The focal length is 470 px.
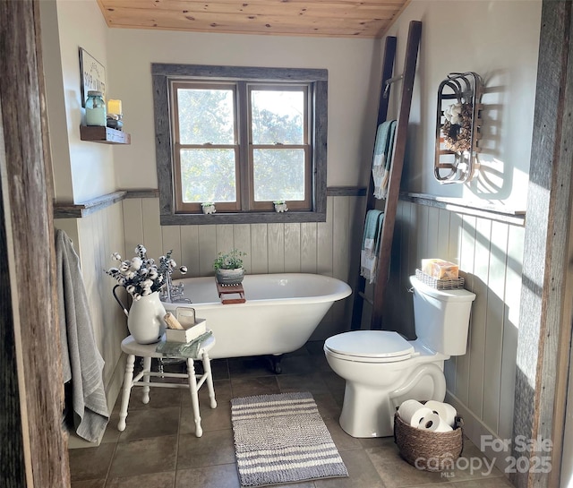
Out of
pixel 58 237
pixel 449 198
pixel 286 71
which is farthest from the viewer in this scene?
pixel 286 71

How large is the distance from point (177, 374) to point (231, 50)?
227 centimetres

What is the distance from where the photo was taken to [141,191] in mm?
3477

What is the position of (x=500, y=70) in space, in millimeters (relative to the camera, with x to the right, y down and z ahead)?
(981, -795, 2170)

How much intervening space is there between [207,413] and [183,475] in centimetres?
56

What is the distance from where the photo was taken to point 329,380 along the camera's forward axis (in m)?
3.15

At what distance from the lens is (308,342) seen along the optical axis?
382 cm

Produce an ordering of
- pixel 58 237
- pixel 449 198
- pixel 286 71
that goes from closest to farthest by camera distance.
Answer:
pixel 58 237
pixel 449 198
pixel 286 71

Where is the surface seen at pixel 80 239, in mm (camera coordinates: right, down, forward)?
(-1018, -22, 2338)

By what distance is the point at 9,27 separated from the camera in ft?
2.13

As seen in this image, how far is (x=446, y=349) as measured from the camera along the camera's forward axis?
96.4 inches

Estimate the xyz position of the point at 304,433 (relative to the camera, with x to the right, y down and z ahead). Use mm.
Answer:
(98, 1012, 2529)

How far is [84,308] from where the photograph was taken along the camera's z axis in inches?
89.3

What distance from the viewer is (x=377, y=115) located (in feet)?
11.3

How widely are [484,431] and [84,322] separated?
6.63 ft

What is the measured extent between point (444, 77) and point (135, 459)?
260 centimetres

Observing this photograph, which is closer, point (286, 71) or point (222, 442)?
point (222, 442)

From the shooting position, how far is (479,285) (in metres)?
2.37

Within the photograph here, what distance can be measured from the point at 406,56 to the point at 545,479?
2394 millimetres

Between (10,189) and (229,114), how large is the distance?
3.06 m

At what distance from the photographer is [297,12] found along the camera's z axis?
126 inches

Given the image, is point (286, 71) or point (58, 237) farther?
point (286, 71)

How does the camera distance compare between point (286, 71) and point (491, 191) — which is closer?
point (491, 191)
